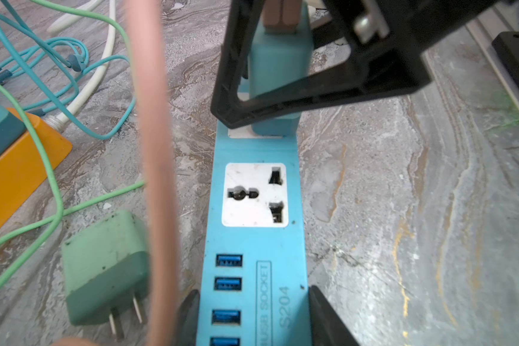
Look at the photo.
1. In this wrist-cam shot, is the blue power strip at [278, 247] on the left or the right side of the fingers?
Right
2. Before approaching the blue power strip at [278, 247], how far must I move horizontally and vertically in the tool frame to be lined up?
Right by 11 mm / up by 21 mm
